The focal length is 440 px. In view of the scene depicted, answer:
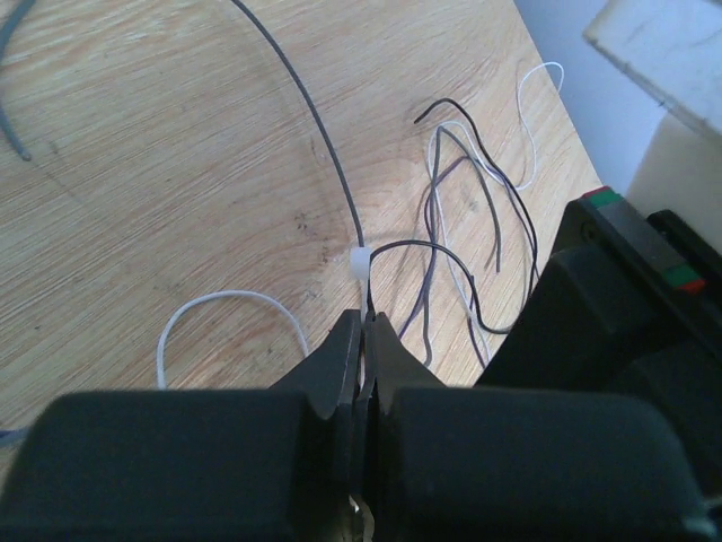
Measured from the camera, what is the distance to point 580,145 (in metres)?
0.549

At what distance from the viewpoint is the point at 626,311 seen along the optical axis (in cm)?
8.5

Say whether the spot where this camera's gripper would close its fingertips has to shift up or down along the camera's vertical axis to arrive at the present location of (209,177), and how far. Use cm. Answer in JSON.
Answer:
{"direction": "up", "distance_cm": 5.8}

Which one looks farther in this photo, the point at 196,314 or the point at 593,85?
the point at 593,85

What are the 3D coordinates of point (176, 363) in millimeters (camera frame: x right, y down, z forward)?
(-68, 33, 161)

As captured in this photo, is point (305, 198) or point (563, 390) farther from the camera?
point (305, 198)

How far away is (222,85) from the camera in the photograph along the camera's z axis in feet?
0.656

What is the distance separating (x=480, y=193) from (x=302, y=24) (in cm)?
17.8

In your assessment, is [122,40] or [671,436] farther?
[122,40]

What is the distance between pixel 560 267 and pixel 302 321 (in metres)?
0.133

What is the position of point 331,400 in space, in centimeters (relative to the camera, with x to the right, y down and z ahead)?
(-0.5, 2.1, 7.3)

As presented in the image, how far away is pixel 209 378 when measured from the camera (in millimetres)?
168

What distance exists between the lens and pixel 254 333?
186 millimetres

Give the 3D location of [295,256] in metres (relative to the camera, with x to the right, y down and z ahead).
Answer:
(-0.031, -0.007, 0.208)

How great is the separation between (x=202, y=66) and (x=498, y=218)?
249mm

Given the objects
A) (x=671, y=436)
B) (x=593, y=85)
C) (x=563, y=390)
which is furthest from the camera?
(x=593, y=85)

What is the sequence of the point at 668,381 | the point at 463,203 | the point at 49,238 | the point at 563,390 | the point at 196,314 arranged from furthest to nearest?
the point at 463,203 > the point at 196,314 > the point at 49,238 > the point at 563,390 > the point at 668,381

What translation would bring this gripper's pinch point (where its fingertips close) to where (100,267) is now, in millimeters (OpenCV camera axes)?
(-83, -20, 0)

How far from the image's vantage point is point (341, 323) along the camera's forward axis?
4.97 inches

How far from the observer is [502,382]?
116mm

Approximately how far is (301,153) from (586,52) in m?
0.509

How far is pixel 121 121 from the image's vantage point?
0.541 ft

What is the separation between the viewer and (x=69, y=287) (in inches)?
5.60

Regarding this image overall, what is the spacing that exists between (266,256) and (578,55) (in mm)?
558

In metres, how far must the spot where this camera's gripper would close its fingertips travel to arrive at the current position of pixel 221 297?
0.058

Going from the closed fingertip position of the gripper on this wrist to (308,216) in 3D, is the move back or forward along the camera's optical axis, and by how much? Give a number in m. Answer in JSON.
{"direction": "forward", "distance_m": 0.069}

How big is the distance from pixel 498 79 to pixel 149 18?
0.328 metres
